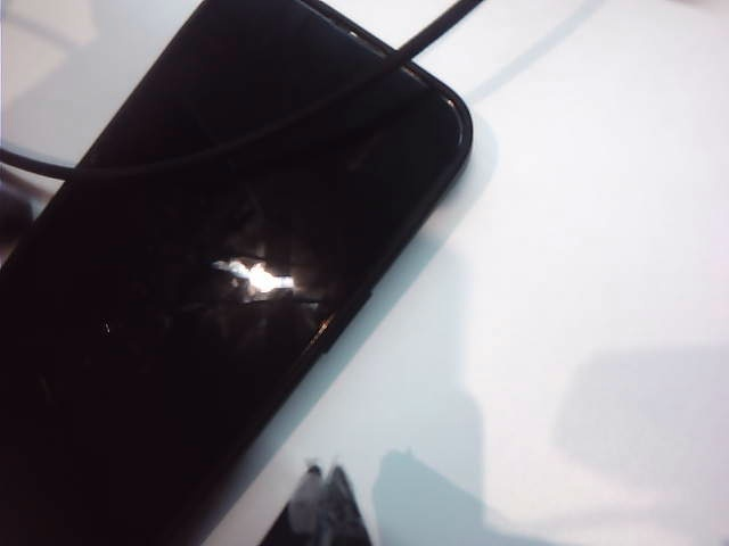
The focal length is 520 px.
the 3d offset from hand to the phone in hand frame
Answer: left by 1.7 in, up by 0.2 in and forward by 1.9 in
